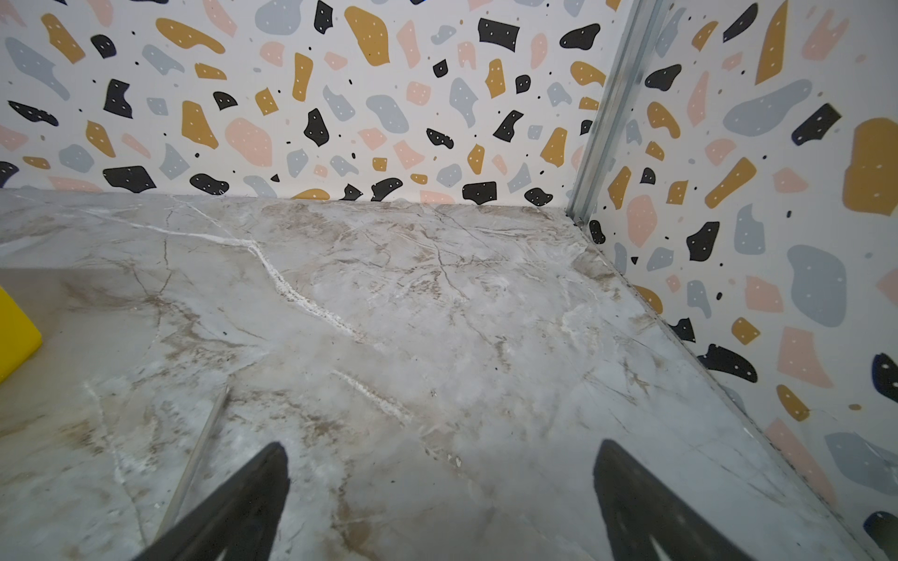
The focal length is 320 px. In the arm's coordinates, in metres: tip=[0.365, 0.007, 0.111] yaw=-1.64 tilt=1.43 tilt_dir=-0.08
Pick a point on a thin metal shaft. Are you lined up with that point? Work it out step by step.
Thin metal shaft: at (182, 487)
Going straight down, the gripper lands: below the image
Offset right in the image ≈ -0.131 m
Offset up in the image ≈ 0.031 m
Image right, in the arm's axes = (cos(yaw), sin(yaw)) = (cos(-1.64), sin(-1.64)) = (-0.069, -0.998)
Image up, in the arm's axes = (-sin(yaw), cos(yaw)) = (0.998, -0.069)
Move = offset right × image right + offset up × image up = -0.131 × (-0.069, -0.998) + 0.031 × (0.998, -0.069) = (0.040, 0.129) m
New position = tip + move = (0.365, 0.007) + (0.040, 0.129) = (0.405, 0.136) m
Length of the move = √(0.040² + 0.129²) = 0.135 m
Lined up (within 0.02 m)? 0.135 ≥ 0.02, so no
